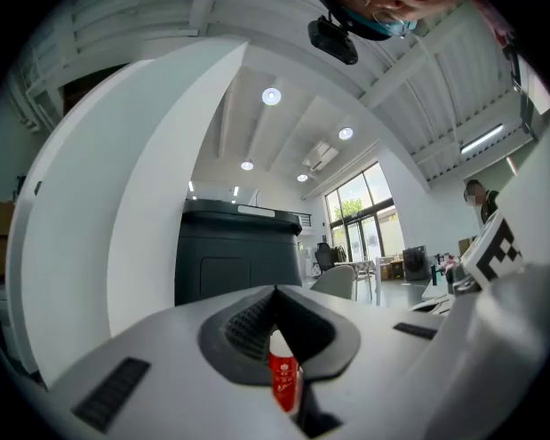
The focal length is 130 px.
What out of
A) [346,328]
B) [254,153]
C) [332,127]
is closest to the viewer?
[346,328]

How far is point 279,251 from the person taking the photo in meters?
0.481

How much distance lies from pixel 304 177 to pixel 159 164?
20.671ft

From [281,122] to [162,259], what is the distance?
17.052ft

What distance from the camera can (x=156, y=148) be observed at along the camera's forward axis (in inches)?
5.51

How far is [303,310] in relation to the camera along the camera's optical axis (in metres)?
0.069

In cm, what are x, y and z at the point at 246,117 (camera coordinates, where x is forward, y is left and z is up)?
(397.6, 97.9, 358.3)

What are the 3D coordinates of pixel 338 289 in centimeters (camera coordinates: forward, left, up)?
(65.9, -35.7, -38.6)

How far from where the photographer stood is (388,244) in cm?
384.0

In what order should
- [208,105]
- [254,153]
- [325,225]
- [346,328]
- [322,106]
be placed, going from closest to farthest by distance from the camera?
1. [346,328]
2. [208,105]
3. [322,106]
4. [254,153]
5. [325,225]

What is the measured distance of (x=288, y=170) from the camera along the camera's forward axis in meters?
6.237

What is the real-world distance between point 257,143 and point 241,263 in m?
5.548

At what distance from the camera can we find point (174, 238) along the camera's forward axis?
26.8 centimetres

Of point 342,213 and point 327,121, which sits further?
point 342,213

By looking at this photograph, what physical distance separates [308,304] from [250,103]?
5.154 metres

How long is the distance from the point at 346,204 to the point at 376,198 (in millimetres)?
1372

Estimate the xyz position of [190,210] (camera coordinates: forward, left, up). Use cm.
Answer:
(32.9, 23.0, 2.7)

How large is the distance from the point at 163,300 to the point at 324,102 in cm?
517.4

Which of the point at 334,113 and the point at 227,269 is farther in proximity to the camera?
the point at 334,113

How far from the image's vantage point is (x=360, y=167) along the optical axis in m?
4.513

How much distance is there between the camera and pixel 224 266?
1.211ft

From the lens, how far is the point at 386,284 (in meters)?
2.863

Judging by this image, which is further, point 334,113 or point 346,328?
point 334,113
